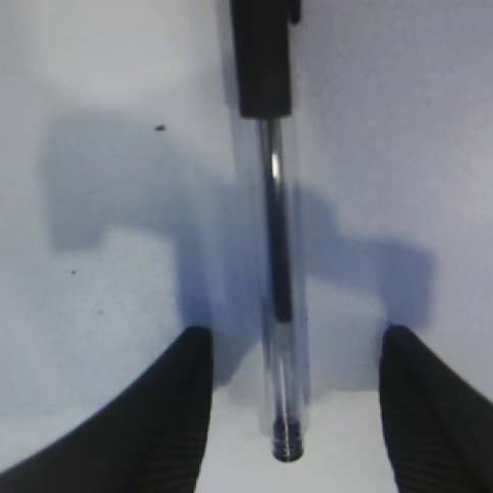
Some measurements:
What left-right shift would put the TCP in line with the pen?
-> 0.7 centimetres left
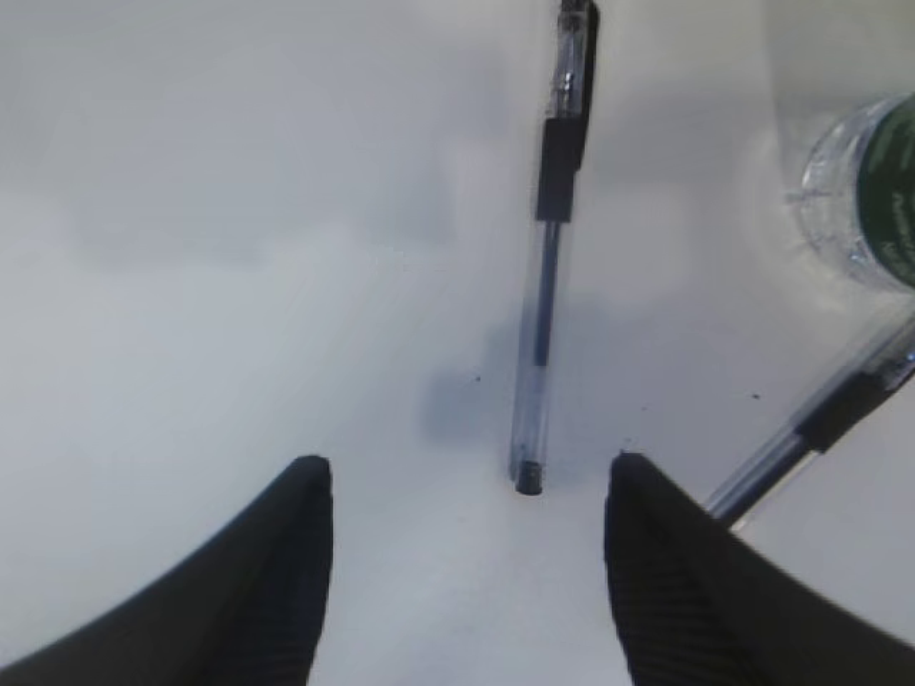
What left-right shift would put the TCP in line with the pen near (x=847, y=403)?
a: 12.4 centimetres left
b: 12.4 centimetres right
-> b
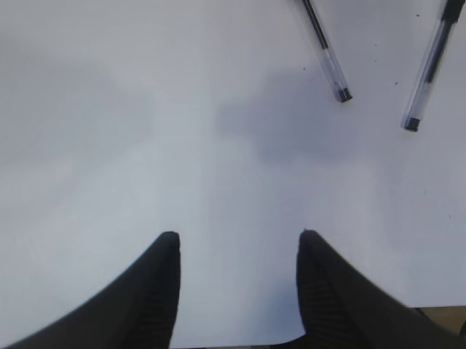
What left-right shift would put the TCP in line with the pen near (x=426, y=75)?
a: 13.9 centimetres left
b: 13.9 centimetres right
-> b
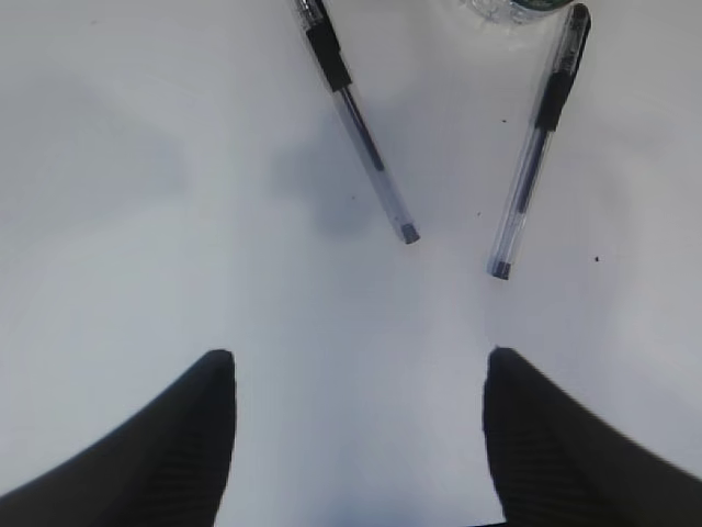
What left-right shift would put the TCP in line with the pen near (x=578, y=22)?
a: 11.7 centimetres left
b: 11.7 centimetres right
-> b
